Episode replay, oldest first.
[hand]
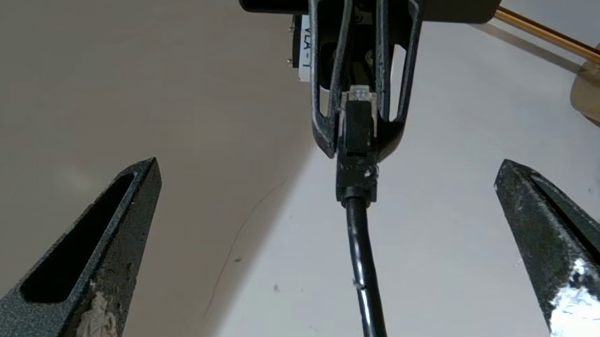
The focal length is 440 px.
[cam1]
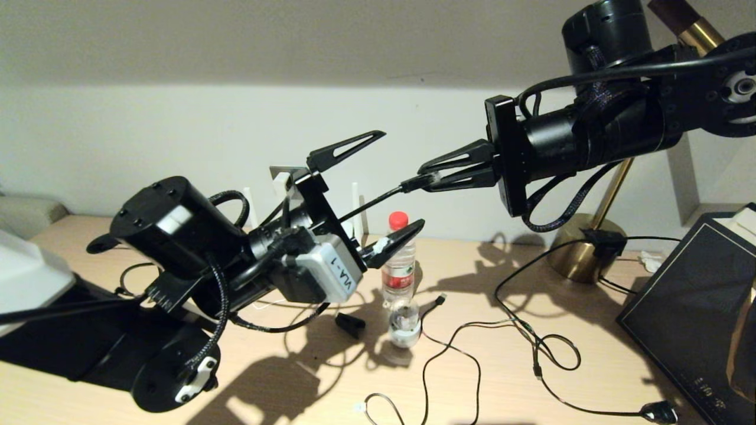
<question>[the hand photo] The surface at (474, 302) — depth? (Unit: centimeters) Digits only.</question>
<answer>44.8</answer>
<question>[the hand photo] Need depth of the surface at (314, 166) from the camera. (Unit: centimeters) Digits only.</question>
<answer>46.4</answer>
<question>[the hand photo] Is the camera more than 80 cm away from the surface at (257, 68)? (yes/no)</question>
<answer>no</answer>
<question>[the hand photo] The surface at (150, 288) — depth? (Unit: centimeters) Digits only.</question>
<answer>39.2</answer>
